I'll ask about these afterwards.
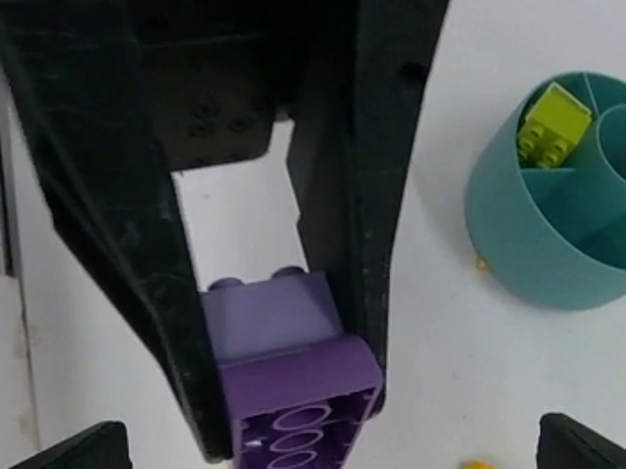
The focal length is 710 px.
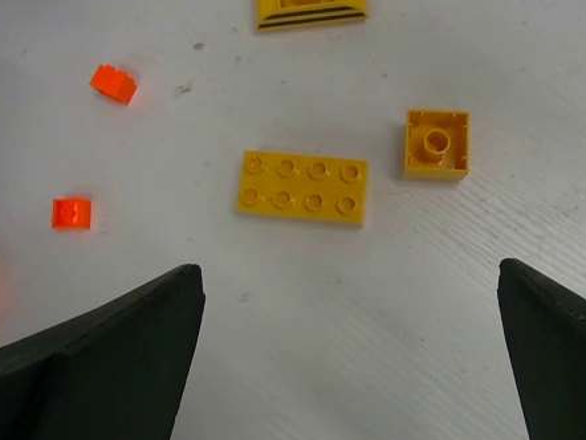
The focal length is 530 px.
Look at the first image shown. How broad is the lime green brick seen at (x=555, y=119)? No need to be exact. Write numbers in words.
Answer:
Four centimetres
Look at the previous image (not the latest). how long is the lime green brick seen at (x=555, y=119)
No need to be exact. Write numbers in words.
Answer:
Five centimetres
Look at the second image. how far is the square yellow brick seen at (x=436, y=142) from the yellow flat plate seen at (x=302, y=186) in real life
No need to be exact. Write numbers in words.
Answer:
Seven centimetres
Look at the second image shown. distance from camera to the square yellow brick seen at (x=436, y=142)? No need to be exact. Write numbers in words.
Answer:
Twenty-seven centimetres
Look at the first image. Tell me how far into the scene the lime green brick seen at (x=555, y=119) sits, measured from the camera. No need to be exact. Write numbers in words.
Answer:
Forty-one centimetres
